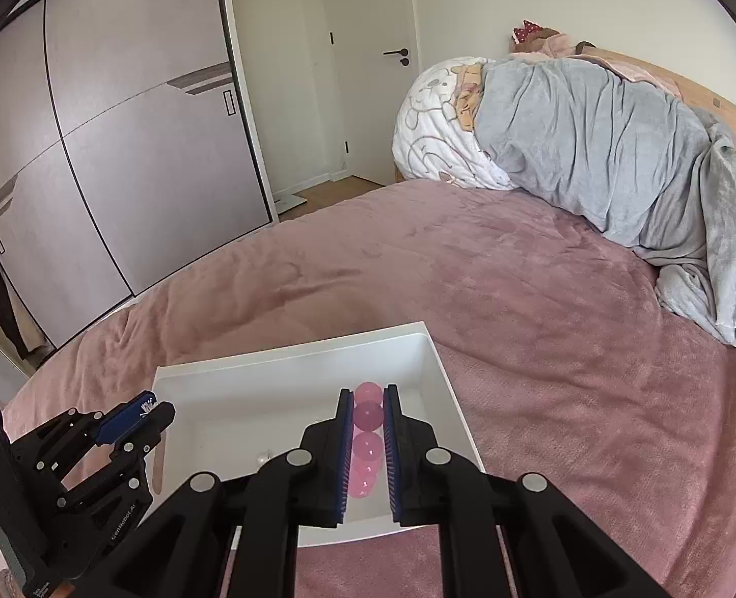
the spot at pixel column 231, row 97 camera distance ... 4.1 feet
foreground pick, the spot at pixel column 370, row 557 vs the spot at pixel column 131, row 442 ... the spot at pixel column 131, row 442
sensor-to-spot at pixel column 189, row 115 distance ... 3.8 feet
